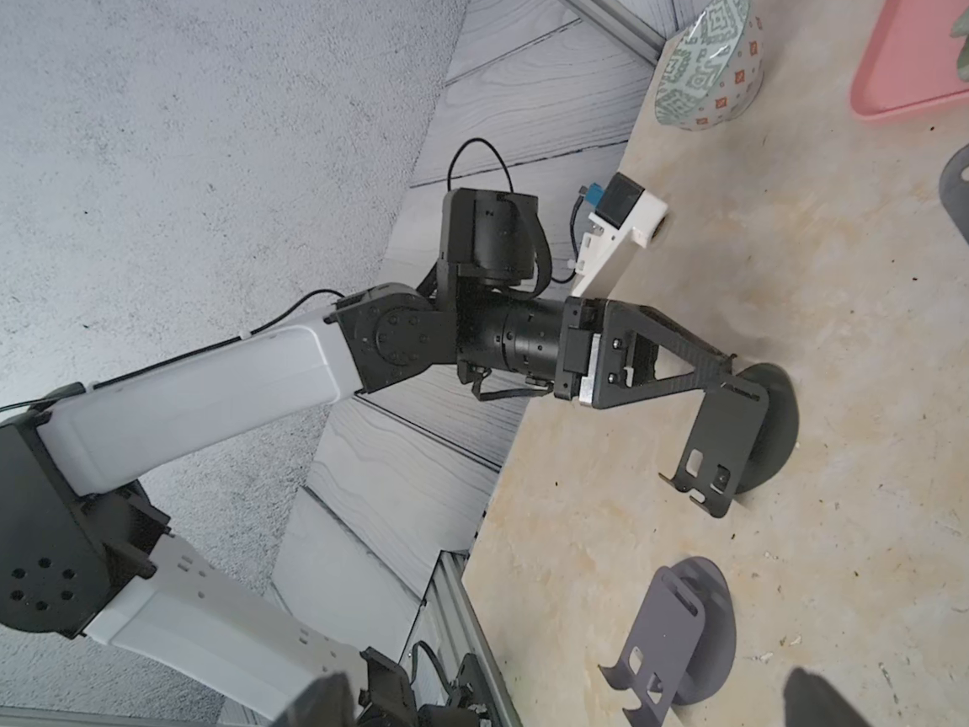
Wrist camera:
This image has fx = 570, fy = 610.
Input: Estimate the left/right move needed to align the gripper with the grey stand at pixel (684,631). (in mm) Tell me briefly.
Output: Close to 68 millimetres to the right.
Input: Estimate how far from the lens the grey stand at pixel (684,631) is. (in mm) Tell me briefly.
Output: It's 344 millimetres away.
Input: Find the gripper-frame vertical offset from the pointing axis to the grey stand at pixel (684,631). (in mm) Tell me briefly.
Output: The gripper should go 200 millimetres down.
